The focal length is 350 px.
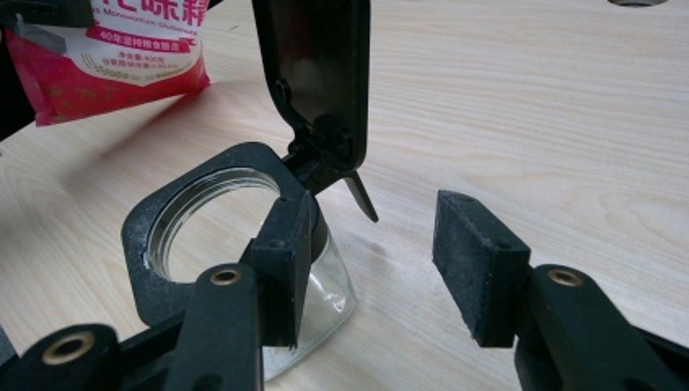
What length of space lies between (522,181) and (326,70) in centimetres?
16.2

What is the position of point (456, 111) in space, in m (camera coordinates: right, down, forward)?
(0.088, -0.065, 0.276)

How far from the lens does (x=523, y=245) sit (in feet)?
0.242

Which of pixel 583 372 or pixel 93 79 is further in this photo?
pixel 93 79

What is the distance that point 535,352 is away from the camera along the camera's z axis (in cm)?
6.8

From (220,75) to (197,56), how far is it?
7.0 centimetres

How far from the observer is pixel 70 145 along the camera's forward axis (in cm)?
37.3

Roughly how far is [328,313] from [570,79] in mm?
254

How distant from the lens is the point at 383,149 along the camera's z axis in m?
0.266

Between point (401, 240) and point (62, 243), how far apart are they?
0.869 feet

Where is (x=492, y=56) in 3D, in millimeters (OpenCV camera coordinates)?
(132, -124, 313)

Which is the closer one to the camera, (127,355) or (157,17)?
(127,355)

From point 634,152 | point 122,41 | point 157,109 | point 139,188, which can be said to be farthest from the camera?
point 157,109

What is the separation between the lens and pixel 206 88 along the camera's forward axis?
1.266ft

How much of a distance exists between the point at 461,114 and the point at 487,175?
0.064 meters

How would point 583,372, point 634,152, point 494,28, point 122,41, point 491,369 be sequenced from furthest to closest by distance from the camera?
point 494,28 > point 122,41 > point 634,152 > point 491,369 > point 583,372

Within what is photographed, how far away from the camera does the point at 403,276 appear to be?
7.76 inches

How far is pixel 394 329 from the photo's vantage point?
179mm

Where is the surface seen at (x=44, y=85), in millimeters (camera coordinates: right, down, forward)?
(-227, -83, 265)

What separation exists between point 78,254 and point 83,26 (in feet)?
0.547

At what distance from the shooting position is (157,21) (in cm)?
28.0

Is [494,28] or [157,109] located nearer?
[494,28]

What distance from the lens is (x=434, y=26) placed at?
0.368 m
